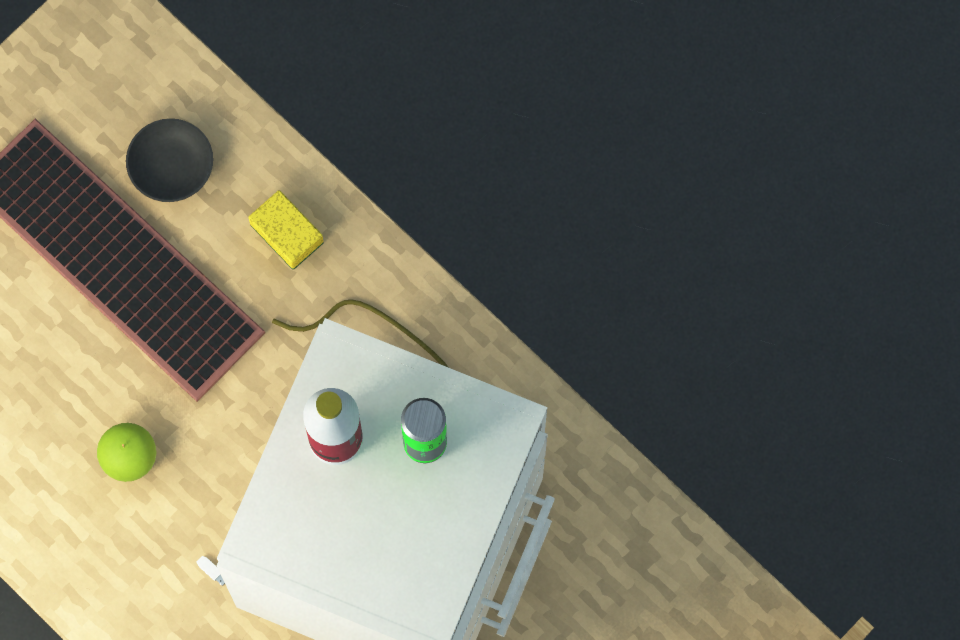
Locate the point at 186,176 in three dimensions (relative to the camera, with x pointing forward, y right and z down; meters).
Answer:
(4.147, -0.396, -0.194)

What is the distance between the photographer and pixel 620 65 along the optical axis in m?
5.125

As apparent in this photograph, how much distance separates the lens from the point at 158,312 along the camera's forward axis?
4087 millimetres

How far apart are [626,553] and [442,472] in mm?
403

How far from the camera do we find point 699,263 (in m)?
5.041

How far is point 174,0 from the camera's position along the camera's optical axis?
5.152 metres

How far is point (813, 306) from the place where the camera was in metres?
5.023

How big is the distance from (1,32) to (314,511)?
170.3 cm

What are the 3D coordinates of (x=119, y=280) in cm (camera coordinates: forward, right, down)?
(410.1, -48.1, -5.3)

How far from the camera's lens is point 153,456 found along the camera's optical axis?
13.156ft

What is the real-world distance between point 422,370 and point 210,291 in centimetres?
45.7

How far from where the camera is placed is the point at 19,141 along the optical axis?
4145 mm

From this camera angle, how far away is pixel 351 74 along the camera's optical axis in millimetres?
5120

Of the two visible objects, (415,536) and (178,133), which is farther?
(178,133)

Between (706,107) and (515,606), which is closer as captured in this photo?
(515,606)

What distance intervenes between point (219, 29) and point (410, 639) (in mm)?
1740

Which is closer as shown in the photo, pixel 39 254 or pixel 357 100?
pixel 39 254

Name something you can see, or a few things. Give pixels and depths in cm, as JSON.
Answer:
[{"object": "keyboard", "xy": [121, 262], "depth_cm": 410.7}, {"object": "bowl", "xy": [169, 160], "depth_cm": 415.3}]
